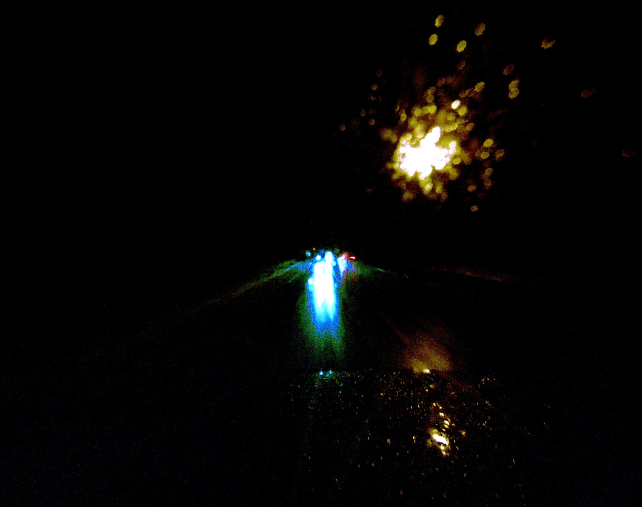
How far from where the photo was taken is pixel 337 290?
993cm

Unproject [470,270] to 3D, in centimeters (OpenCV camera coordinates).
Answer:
(938, 95, 1431)

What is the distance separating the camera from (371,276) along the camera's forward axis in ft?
47.7

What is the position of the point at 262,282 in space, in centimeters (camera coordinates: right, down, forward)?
(-332, 145, 1247)

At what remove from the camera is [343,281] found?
42.5 ft

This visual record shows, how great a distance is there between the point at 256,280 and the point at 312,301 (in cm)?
583

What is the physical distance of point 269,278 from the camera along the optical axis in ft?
47.7

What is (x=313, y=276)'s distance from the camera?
16391 millimetres

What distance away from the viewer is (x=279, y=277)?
15.7 meters

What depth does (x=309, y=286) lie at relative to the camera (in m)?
11.4

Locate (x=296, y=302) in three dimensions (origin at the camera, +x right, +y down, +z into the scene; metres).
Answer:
(-0.91, 1.66, 8.08)

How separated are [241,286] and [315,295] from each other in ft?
12.8

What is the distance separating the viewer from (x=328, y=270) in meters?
20.6

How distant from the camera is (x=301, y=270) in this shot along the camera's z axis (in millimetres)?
20396
